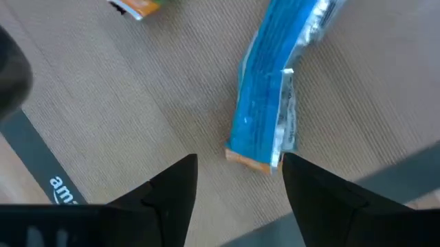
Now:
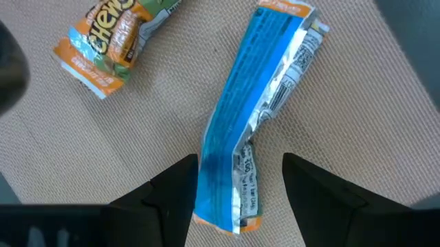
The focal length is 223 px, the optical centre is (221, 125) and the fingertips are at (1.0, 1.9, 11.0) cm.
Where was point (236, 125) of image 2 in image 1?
[287, 43]
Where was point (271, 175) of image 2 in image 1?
[310, 107]
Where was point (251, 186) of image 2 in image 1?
[290, 117]
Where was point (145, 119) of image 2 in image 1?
[177, 51]
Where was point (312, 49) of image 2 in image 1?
out of view
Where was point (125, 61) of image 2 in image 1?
out of view
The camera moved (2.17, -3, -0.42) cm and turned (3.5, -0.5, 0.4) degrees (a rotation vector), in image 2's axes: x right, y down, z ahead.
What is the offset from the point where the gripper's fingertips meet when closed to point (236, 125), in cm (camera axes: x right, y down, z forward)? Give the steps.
Match in image 1: (287, 43)
Lens distortion: small
Without the rotation = (287, 43) rotated by (-3.5, 0.5, -0.4) degrees = (287, 58)
Shift in y = 58 - 125 = -67 px
Pixels from centre = 58 - 125 = -67 px
Depth = (focal length × move down - pixels from centre × move ahead) / shift = (223 × (-3) - (-67) × (-0.42)) / (-67) = (-669 - 28.14) / (-67) = -697.14 / (-67) = 10.4 cm
Right of the camera = (x - centre x) × depth / focal length = (236 - 221) × 10.4 / 223 = 0.7 cm
Down from the camera = (y - centre y) × depth / focal length = (125 - 125) × 10.4 / 223 = 0.0 cm
From the fingertips = (right, down, depth) - fingertips = (0.7, 0.0, 10.4) - (1.0, 1.9, 11.0) = (-0.3, -1.9, -0.6) cm
Would the fingertips close on that exact spot? no
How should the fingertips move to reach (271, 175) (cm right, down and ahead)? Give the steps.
Match in image 1: (310, 107)
Lens distortion: small
Without the rotation = (310, 107) rotated by (-3.5, 0.5, -0.4) degrees = (312, 120)
Shift in y = 120 - 175 = -55 px
Pixels from centre = 120 - 125 = -5 px
Depth = (focal length × move down - pixels from centre × move ahead) / shift = (223 × (-3) - (-5) × (-0.42)) / (-55) = (-669 - 2.1) / (-55) = -671.1 / (-55) = 12.2 cm
Right of the camera = (x - centre x) × depth / focal length = (271 - 221) × 12.2 / 223 = 2.7 cm
Down from the camera = (y - centre y) × depth / focal length = (175 - 125) × 12.2 / 223 = 2.7 cm
From the fingertips = (right, down, depth) - fingertips = (2.7, 2.7, 12.2) - (1.0, 1.9, 11.0) = (1.7, 0.8, 1.2) cm
Would the fingertips close on that exact spot? maybe
